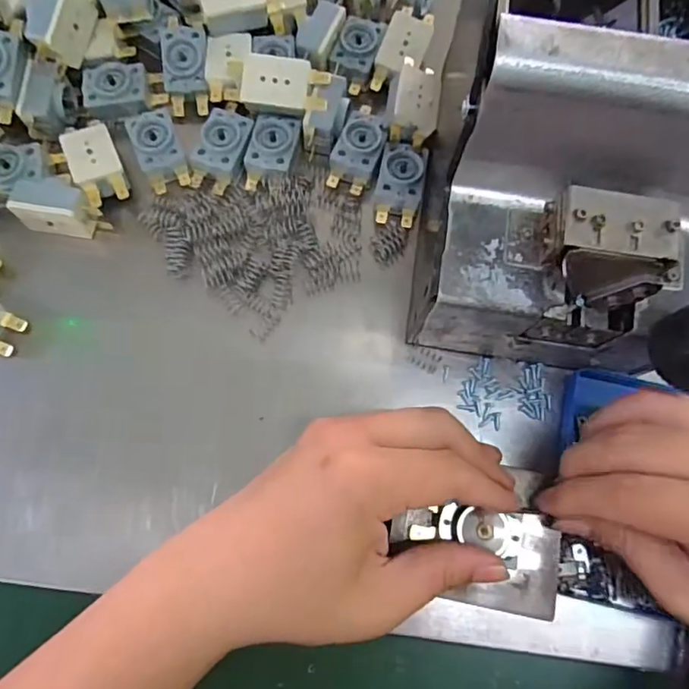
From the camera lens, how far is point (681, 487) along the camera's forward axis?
0.196m

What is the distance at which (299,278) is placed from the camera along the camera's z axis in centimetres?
30.1

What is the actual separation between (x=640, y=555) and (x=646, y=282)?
0.113 m

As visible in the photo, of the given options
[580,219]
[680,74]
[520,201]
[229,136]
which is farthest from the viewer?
[229,136]

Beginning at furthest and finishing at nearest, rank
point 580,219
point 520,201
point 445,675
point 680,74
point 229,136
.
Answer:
point 229,136
point 445,675
point 520,201
point 580,219
point 680,74

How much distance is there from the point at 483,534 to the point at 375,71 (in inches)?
10.67

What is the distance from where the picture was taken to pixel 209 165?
307 mm

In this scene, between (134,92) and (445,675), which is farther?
(134,92)

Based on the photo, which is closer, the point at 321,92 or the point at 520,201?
the point at 520,201

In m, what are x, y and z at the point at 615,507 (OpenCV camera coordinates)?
(0.106, 0.064, 0.208)

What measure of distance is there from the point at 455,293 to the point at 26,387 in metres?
0.234

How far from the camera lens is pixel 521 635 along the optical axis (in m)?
0.256

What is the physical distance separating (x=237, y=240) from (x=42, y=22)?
160 mm

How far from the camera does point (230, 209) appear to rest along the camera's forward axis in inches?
12.15

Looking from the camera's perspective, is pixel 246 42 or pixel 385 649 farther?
pixel 246 42

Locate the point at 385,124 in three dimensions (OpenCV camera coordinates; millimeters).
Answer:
(24, -129, 311)

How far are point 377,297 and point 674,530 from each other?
17.7cm

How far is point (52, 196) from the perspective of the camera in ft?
0.986

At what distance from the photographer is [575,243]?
0.660ft

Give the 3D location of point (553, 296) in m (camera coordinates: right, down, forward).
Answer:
(0.087, -0.020, 0.221)

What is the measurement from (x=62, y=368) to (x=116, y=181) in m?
0.109

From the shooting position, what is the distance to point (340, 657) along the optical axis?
0.277 m

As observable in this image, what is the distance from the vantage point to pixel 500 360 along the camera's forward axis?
29.4 centimetres
